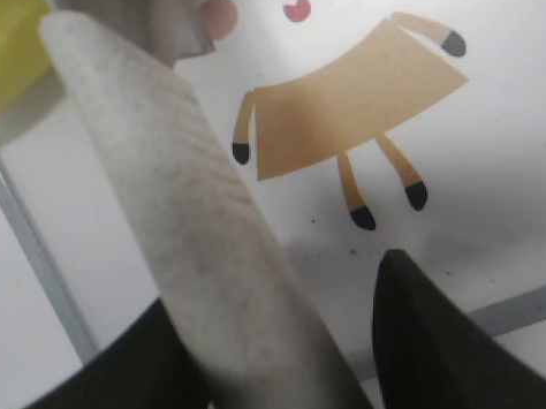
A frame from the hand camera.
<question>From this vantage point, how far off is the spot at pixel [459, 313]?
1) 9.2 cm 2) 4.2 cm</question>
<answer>1)</answer>
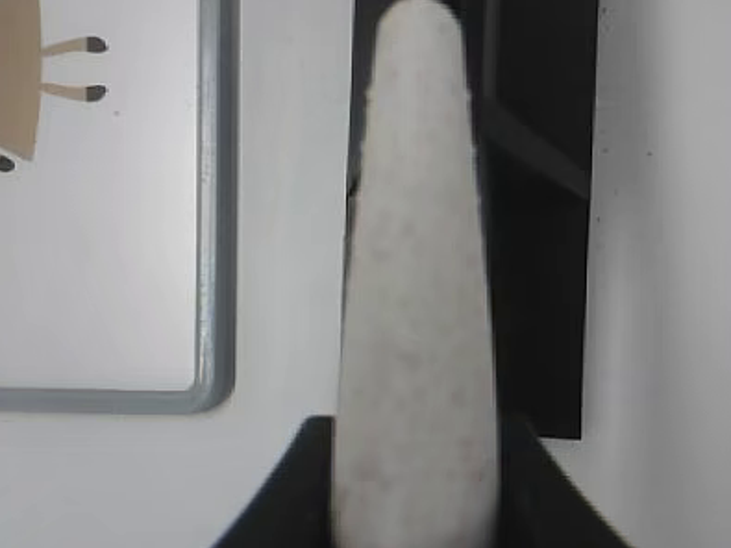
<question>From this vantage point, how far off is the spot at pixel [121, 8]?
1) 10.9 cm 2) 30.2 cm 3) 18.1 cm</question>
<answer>2)</answer>
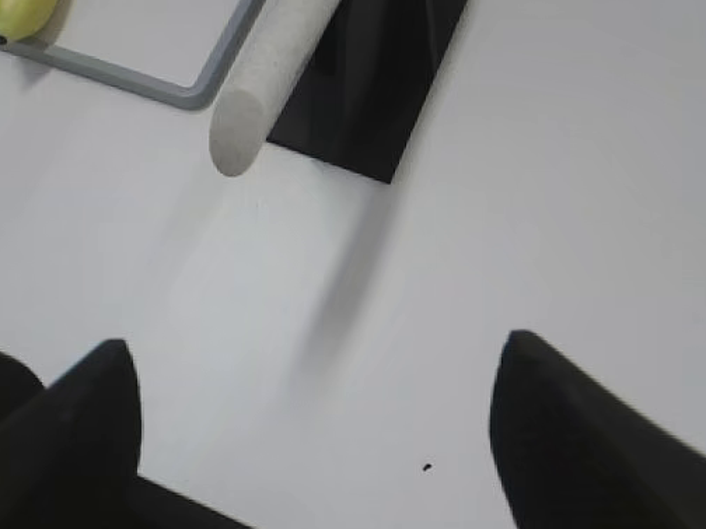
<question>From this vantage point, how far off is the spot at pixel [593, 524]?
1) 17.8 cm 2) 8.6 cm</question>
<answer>2)</answer>
